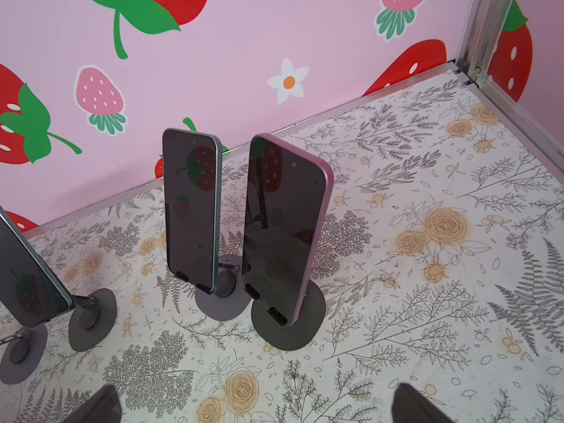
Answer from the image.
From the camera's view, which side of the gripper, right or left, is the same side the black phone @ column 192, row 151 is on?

left

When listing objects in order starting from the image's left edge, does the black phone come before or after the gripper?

before

